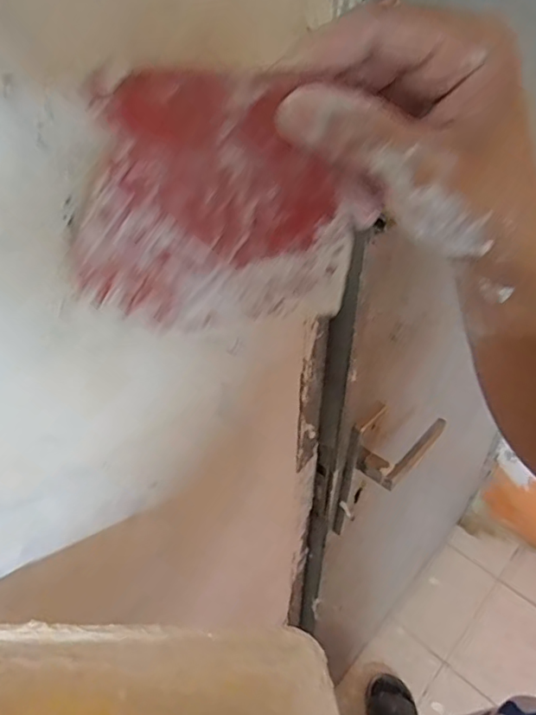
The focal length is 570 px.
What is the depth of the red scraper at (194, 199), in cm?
23.1
